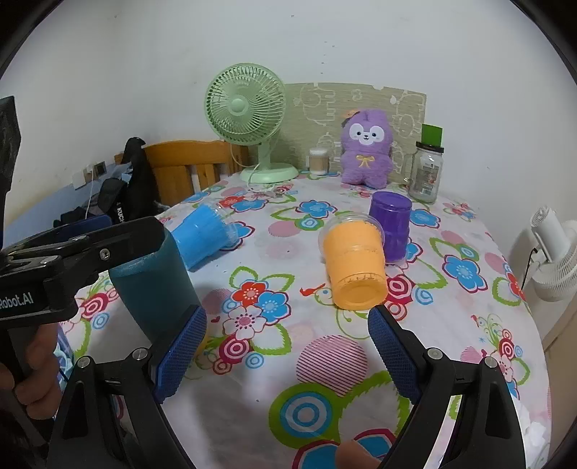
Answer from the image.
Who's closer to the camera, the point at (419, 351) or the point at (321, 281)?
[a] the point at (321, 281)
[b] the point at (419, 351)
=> b
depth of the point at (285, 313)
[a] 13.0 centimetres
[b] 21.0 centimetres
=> b
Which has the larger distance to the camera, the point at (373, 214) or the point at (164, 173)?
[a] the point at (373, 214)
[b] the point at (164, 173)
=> b
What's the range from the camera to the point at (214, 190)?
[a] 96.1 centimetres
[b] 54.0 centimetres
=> b
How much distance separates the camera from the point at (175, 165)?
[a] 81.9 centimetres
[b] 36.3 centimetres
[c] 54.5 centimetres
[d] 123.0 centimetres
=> a
